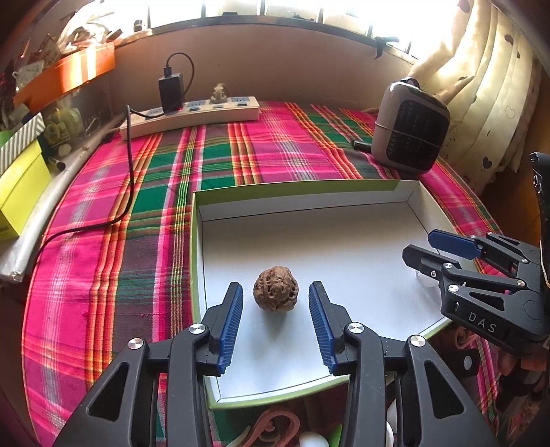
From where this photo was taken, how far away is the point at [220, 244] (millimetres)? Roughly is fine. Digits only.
166
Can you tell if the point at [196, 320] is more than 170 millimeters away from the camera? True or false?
False.
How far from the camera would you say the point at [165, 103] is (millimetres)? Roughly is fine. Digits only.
275
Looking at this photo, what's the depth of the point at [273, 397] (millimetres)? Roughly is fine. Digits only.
79
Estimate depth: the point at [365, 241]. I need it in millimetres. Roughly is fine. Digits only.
183
